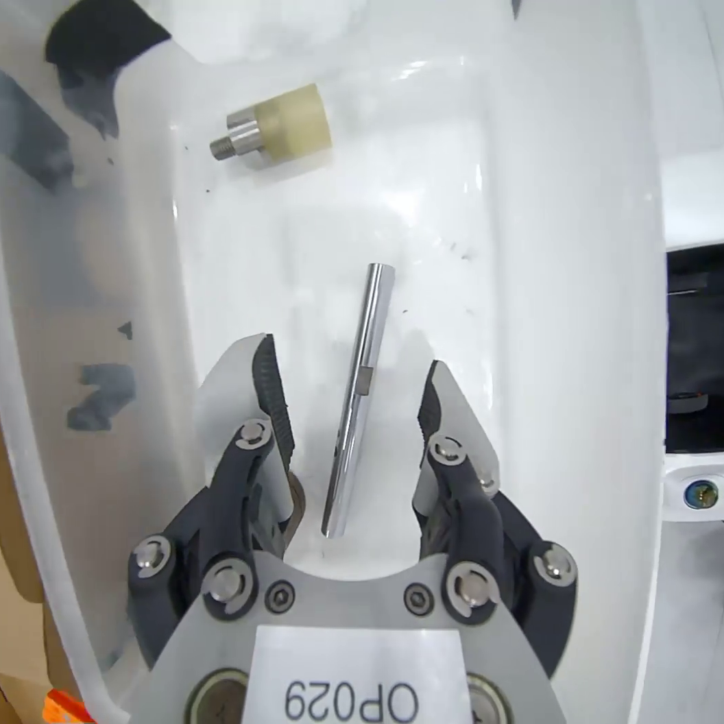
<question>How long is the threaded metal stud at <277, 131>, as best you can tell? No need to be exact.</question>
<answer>approx. 61 mm</answer>
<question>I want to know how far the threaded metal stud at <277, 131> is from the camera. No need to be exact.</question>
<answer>approx. 154 mm</answer>
